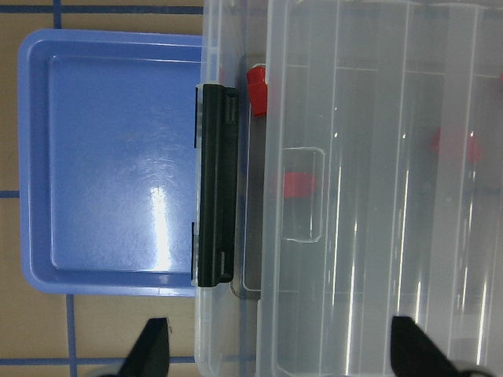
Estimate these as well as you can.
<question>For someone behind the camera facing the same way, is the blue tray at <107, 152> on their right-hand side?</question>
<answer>no</answer>
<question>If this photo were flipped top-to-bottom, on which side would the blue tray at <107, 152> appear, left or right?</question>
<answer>left</answer>
